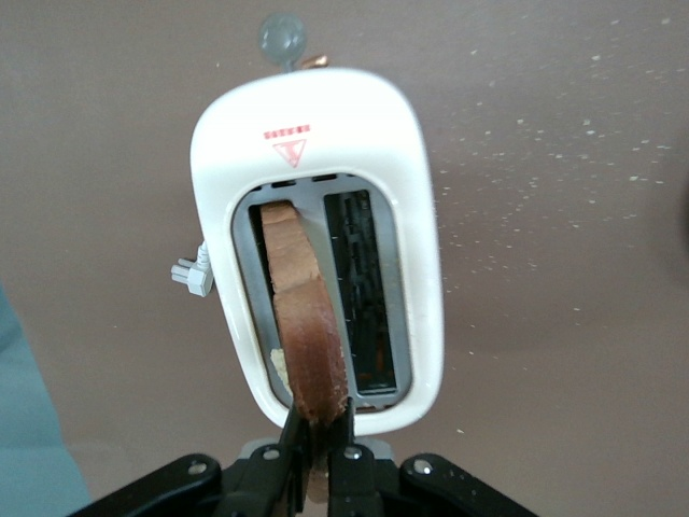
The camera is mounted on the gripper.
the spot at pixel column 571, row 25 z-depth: 32 cm
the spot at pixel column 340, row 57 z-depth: 34 cm
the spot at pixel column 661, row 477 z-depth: 46 cm
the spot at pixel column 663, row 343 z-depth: 40 cm
